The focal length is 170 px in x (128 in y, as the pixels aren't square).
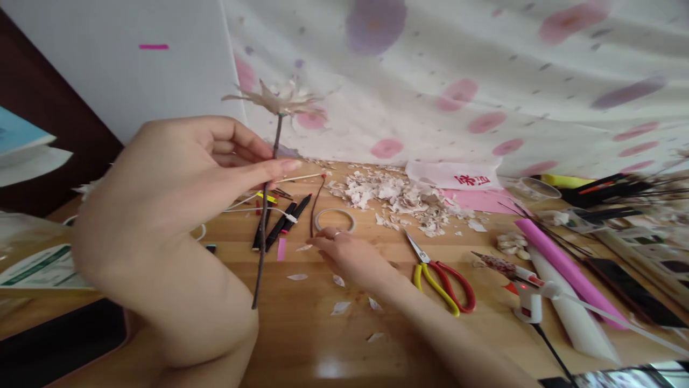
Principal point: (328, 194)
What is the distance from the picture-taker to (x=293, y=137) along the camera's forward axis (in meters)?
0.470

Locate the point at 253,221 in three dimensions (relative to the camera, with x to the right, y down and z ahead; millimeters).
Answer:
(-159, 75, 359)

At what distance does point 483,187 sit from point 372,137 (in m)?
0.414

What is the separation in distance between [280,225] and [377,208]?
241 millimetres

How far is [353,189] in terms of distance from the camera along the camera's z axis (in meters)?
0.436

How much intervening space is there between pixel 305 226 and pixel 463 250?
1.213 ft

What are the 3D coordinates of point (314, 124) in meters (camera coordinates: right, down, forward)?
(-0.037, -0.238, 0.438)

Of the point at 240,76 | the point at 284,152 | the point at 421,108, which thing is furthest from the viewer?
the point at 284,152

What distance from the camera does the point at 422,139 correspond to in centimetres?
50.0

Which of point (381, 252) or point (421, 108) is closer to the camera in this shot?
point (381, 252)

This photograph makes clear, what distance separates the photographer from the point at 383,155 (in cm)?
54.6

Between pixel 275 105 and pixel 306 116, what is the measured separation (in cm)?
35.4

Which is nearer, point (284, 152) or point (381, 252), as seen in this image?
point (381, 252)

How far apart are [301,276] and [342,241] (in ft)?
0.404

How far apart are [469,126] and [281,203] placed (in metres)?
0.569

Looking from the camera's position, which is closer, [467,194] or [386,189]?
[386,189]

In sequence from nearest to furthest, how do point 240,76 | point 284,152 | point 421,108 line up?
point 240,76
point 421,108
point 284,152

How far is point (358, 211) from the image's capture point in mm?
411

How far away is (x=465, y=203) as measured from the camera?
1.676 ft

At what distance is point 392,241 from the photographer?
14.48 inches

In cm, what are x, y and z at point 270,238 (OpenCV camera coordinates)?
(-10.9, 10.9, 31.8)

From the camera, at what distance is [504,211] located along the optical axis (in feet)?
1.672

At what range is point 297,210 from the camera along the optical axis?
377 mm
